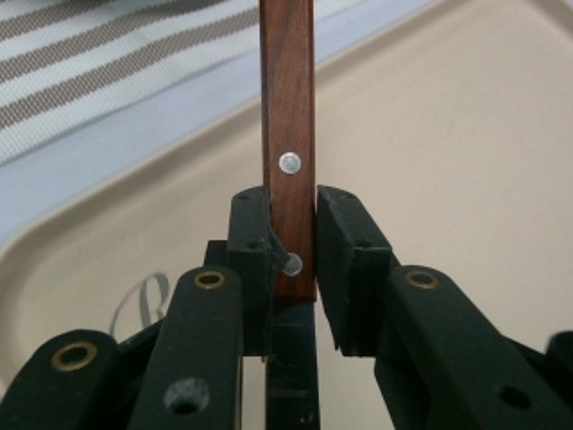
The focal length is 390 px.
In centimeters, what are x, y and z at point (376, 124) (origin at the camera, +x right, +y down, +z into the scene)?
(4.6, -4.6, 20.3)

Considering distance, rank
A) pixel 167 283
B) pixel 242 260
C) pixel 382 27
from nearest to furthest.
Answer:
pixel 242 260 → pixel 167 283 → pixel 382 27

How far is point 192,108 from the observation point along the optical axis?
18.0cm

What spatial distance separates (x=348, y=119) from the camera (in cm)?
19.9

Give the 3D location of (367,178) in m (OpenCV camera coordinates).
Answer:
(0.038, -0.017, 0.188)

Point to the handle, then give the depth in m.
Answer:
(285, 108), 0.098 m

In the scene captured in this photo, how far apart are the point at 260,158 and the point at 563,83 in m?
0.21

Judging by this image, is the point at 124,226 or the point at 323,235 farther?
the point at 124,226

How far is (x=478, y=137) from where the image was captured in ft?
0.72

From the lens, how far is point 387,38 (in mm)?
230

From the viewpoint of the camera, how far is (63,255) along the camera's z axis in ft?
0.44

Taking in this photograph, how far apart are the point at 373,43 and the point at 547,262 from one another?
14.4cm

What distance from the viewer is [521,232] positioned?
0.663ft

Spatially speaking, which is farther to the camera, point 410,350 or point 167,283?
point 167,283

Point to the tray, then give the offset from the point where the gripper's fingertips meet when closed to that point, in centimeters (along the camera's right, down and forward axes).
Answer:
[453,180], offset (8.4, -2.0, 9.1)

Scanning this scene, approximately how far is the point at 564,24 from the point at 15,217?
13.53 inches

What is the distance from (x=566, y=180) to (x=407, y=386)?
0.21 m

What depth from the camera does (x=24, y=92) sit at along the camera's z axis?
15.9cm

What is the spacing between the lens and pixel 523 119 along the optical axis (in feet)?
0.77
